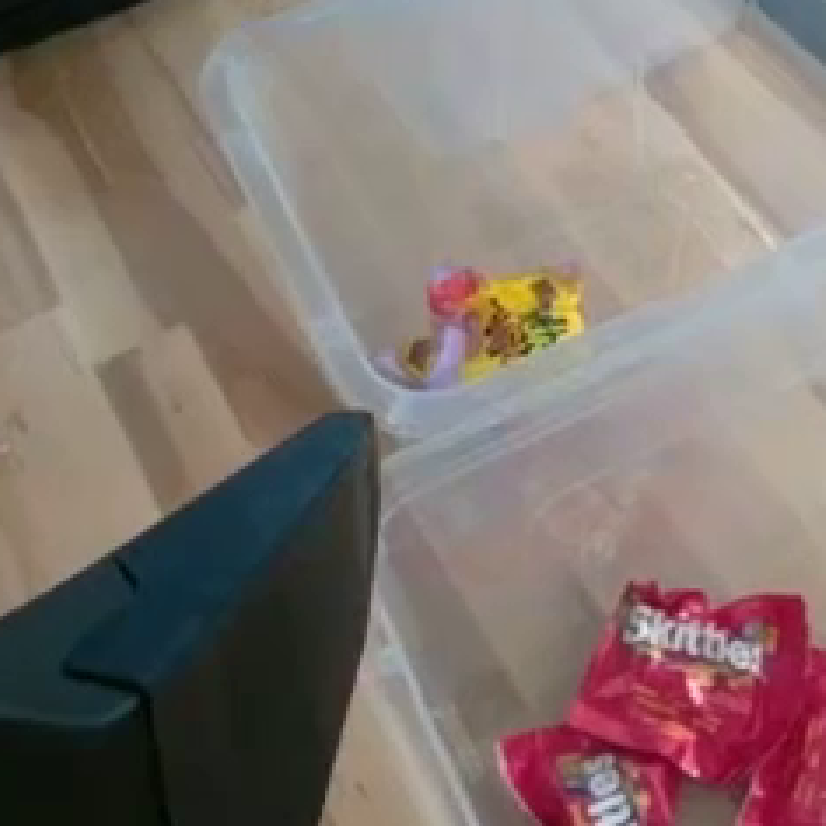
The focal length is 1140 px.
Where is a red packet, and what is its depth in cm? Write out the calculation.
Pixel: (698, 677)
Endpoints: (611, 630), (798, 710)
Apparent size = sqrt((798 - 611)^2 + (710 - 630)^2) = 203 px
True size ≈ 7.3 cm
Depth = focal length * true size / apparent size = 1140 * 7.3 / 203 = 41.0 cm
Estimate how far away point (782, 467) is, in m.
0.487
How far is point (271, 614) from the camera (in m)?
0.074
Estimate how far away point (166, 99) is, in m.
0.619
